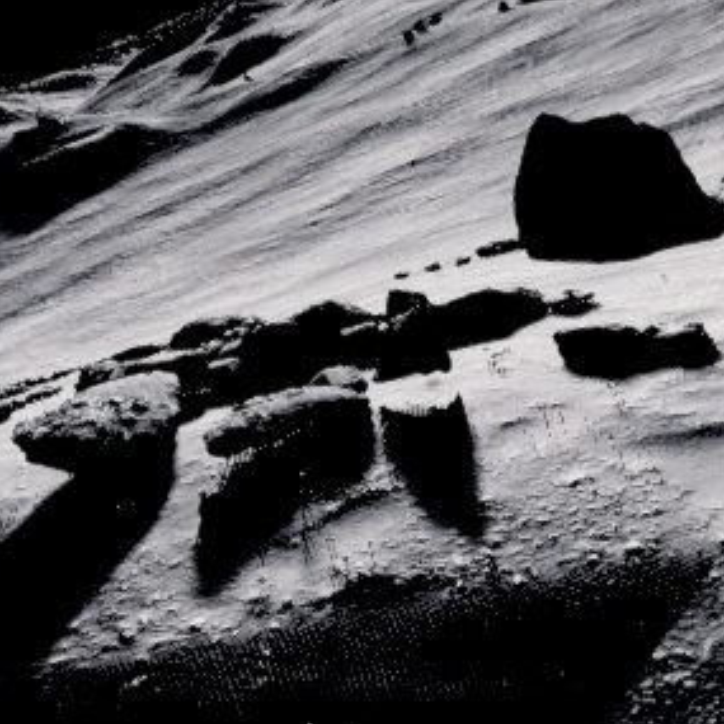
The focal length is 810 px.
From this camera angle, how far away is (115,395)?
7343 millimetres

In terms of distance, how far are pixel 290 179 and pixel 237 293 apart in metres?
34.9

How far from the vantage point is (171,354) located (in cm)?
918

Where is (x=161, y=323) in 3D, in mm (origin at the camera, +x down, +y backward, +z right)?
(-1385, -41891, -9626)

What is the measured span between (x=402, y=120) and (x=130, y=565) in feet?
253

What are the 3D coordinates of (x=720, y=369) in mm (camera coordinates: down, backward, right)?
(89, -6197, 2769)

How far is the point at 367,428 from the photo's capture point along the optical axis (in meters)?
6.52

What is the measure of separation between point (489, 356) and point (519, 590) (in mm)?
3885

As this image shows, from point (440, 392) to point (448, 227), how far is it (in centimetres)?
3290

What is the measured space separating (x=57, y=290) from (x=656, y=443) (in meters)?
74.6

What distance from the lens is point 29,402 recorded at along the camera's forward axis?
12.5 meters

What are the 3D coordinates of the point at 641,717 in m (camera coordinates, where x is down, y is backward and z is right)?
(1.59, -3.33, 1.26)

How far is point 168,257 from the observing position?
217 feet

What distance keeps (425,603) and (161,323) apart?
3907 centimetres

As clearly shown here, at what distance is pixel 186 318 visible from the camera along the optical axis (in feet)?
133

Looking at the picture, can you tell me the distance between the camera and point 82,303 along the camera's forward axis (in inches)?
2478

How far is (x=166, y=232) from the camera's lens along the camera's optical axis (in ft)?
255

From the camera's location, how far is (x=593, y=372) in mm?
6708
